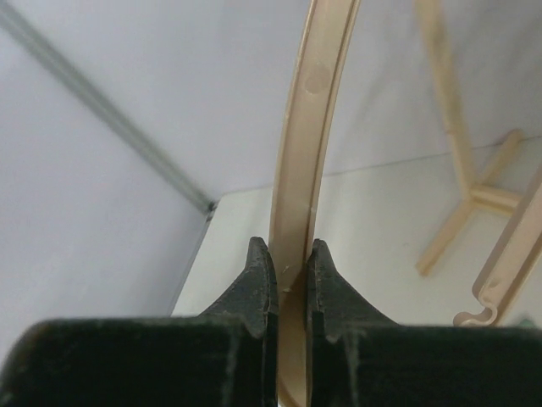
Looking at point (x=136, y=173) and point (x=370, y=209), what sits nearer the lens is point (x=370, y=209).
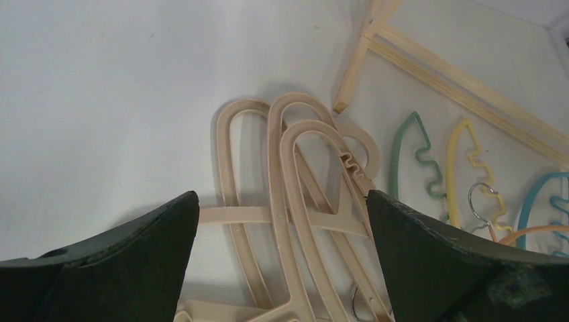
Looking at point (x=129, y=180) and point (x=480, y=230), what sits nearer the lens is point (x=129, y=180).
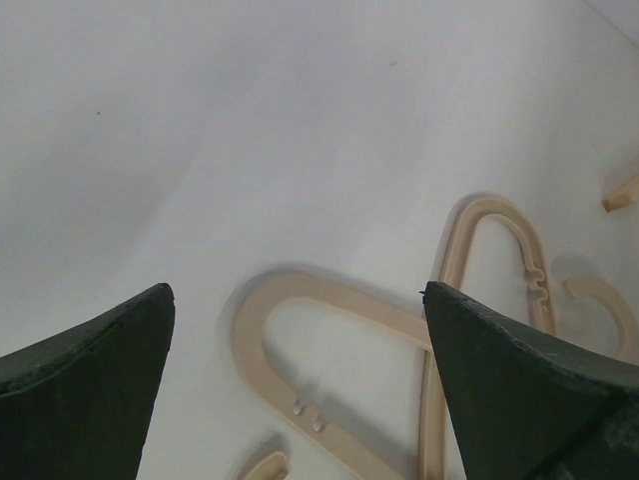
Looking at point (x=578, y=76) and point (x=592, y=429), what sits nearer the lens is point (x=592, y=429).
